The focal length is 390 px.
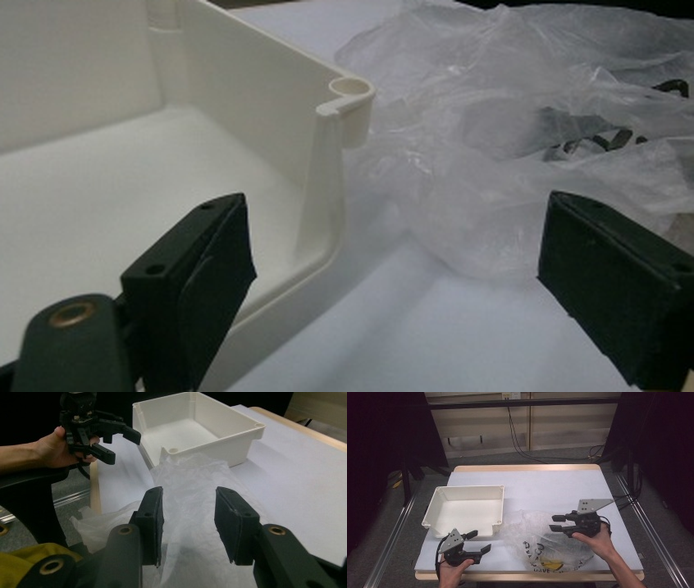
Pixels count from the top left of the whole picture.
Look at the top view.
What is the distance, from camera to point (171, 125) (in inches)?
10.51

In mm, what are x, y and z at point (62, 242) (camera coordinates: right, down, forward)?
(-133, 22, 187)

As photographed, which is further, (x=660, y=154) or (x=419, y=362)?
(x=660, y=154)

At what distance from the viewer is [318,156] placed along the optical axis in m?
0.148

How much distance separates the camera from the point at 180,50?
0.261m

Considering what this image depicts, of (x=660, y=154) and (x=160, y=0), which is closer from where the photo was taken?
(x=660, y=154)

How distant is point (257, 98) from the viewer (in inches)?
8.65

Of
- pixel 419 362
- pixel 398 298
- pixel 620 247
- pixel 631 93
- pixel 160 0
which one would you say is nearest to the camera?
pixel 620 247

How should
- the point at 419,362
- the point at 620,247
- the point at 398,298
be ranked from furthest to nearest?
the point at 398,298
the point at 419,362
the point at 620,247

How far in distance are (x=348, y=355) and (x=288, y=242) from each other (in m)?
0.063

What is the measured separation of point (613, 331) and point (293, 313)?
0.412ft

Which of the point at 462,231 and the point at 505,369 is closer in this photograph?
the point at 505,369

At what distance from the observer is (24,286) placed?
0.168m

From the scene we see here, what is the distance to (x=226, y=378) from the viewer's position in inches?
5.80

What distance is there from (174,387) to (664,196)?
21.7 cm

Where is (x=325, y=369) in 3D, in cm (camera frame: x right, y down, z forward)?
(-0.8, 6.7, 15.3)

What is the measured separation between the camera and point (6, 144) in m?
0.235

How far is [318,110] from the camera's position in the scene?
14.0 centimetres

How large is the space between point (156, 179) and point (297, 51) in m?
0.111

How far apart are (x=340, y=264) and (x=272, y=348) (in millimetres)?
51

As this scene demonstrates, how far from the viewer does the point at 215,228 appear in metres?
0.082

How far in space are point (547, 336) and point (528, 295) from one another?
21 mm

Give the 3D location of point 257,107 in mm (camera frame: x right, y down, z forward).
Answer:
(-50, -50, 223)
